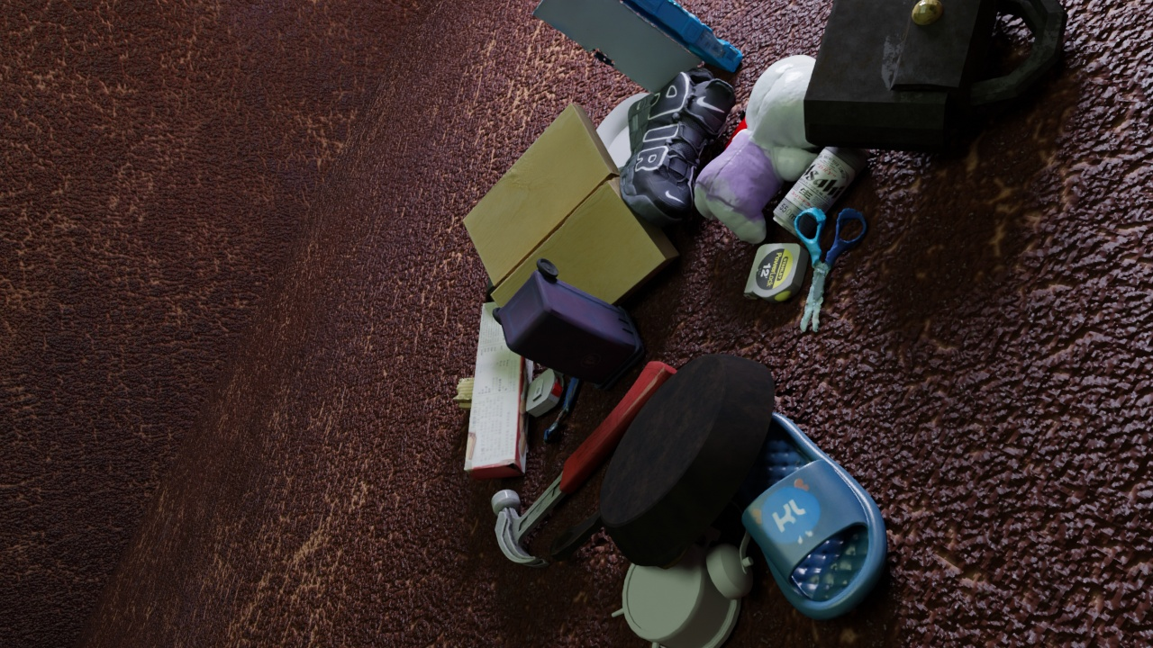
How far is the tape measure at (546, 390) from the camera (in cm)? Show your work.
Edge pixels: (545, 369), (544, 413)
Physical size across the line of sight ≈ 5.9 cm
Apparent size = √((545 - 544)² + (413 - 369)²) = 44 px
Focal length ≈ 830 px
Distance from the camera = focal length · physical size / apparent size = 830 · 5.9 / 44 = 111.3 cm
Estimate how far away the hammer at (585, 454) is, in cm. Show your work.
Edge pixels: (651, 362), (516, 564)
Physical size across the line of sight ≈ 28.8 cm
Apparent size = √((651 - 516)² + (564 - 362)²) = 243 px
Distance from the camera = focal length · physical size / apparent size = 830 · 28.8 / 243 = 98.4 cm
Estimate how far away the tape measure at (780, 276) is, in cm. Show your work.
Edge pixels: (749, 273), (805, 273)
Physical size across the line of sight ≈ 5.9 cm
Apparent size = 805 - 749 = 56 px
Distance from the camera = focal length · physical size / apparent size = 830 · 5.9 / 56 = 87.4 cm
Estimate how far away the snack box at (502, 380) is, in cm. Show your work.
Edge pixels: (494, 303), (478, 478)
Physical size across the line of sight ≈ 24.7 cm
Apparent size = √((494 - 478)² + (478 - 303)²) = 176 px
Distance from the camera = focal length · physical size / apparent size = 830 · 24.7 / 176 = 116.5 cm
